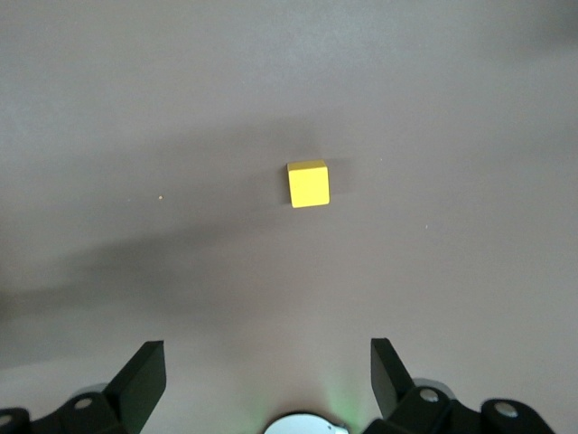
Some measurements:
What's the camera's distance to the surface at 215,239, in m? About 0.52m.
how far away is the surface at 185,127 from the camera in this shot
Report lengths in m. About 0.46m.
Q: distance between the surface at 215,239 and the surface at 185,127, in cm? About 16cm.
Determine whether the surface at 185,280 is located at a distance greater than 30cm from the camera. Yep.
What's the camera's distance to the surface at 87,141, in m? About 0.46m.
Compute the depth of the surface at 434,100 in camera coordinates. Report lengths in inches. About 18in.
